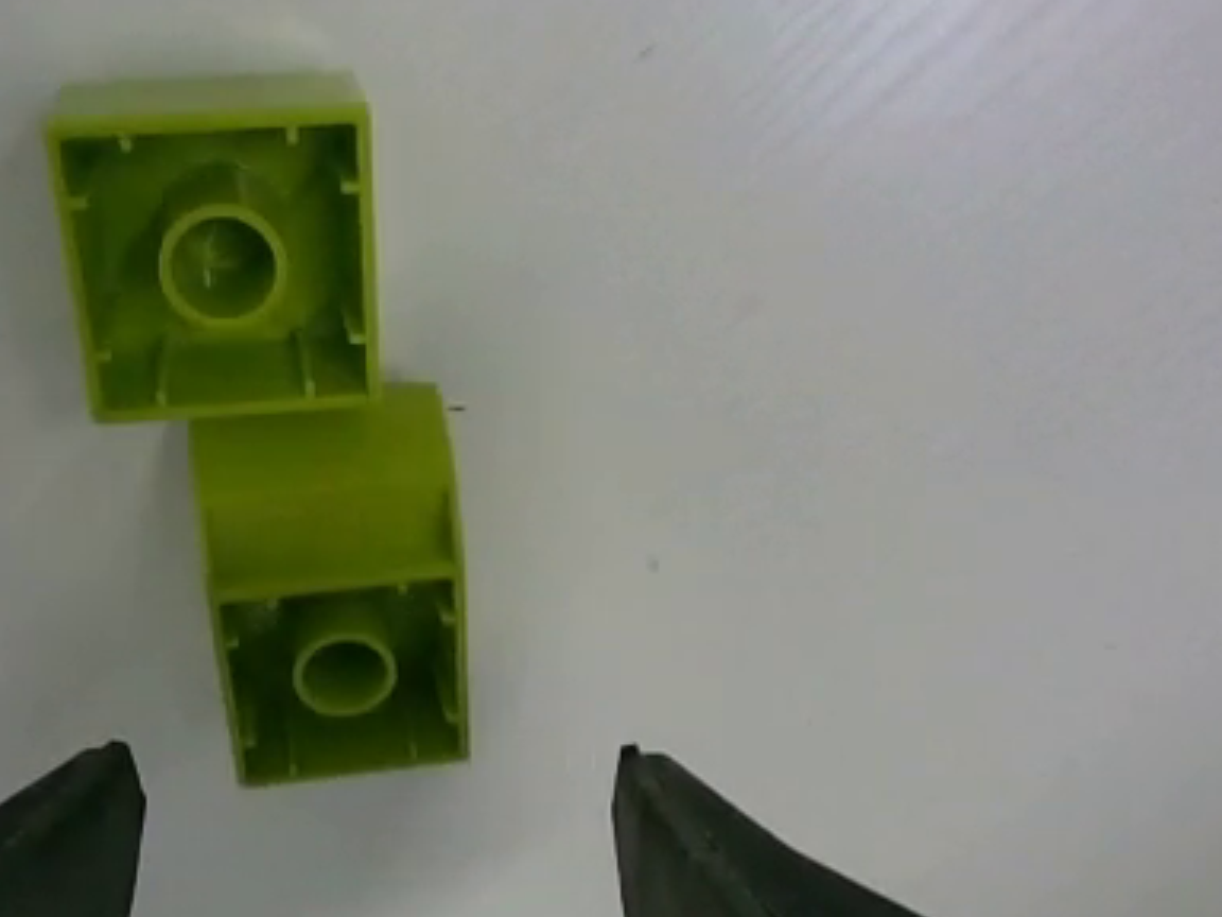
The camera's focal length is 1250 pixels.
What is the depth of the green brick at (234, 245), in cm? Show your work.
Actual size ≈ 3.2 cm
Opposite edges: (67, 254), (369, 239)
Size in the image = √((369 - 67)² + (254 - 239)²) = 302 px
Distance from the camera = focal length × actual size / size in the image = 1250 × 3.2 / 302 = 13.2 cm
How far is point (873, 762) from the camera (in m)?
0.218
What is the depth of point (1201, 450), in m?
0.192
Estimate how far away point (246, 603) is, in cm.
16.1
